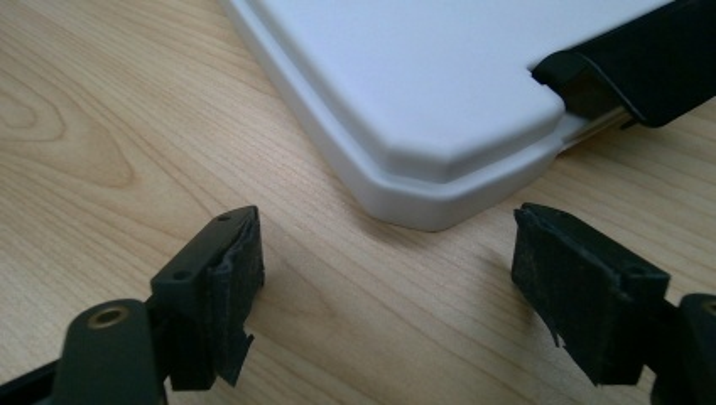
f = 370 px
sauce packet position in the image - Not in the image
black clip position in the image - (630, 71)
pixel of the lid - (423, 76)
